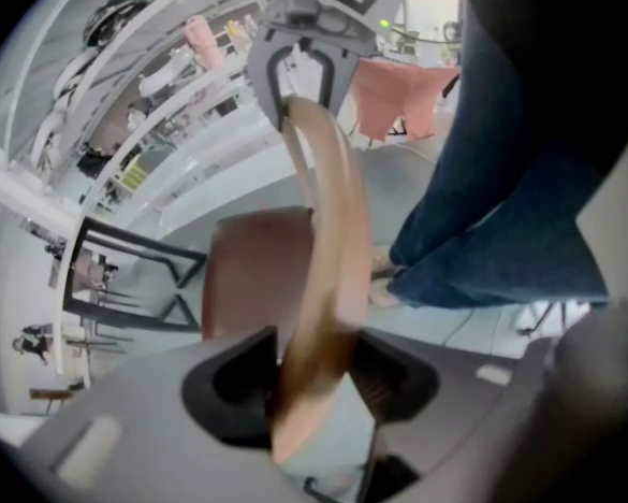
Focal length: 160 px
I'm wondering how far the surface at [172, 311] is from the surface at [373, 214]. A rough figure will do. Answer in a sentence.
Answer:
Taking depth into account, the surface at [373, 214] and the surface at [172, 311] are 1.4 metres apart.
Can you tell me which is farther away, the surface at [257, 199] or the surface at [205, 196]? Answer in a sentence.
Answer:
Of the surface at [257, 199] and the surface at [205, 196], the one sitting further away is the surface at [205, 196].
Depth reading at the surface at [187, 217]? A rough figure will do. Answer in a sentence.
Answer:
The surface at [187, 217] has a depth from the camera of 1.2 metres.
Does the gap between the lens and the surface at [373, 214] exceed 2 metres? (yes/no)
Answer:
no
So how far away from us is the surface at [243, 173] in this picture? A rough figure will do. Answer in a sentence.
Answer:
The surface at [243, 173] has a depth from the camera of 1.3 metres.
How far away does the surface at [172, 311] sit from the point where this was shot? A rough figure will do. Answer in a sentence.
Answer:
Relative to the camera, the surface at [172, 311] sits at a depth of 0.9 metres.
What's the length of the vector from the surface at [205, 196] to the surface at [175, 204]? A rough figure will do. Answer in a sentence.
Answer:
Between the surface at [205, 196] and the surface at [175, 204], the distance is 0.5 metres.
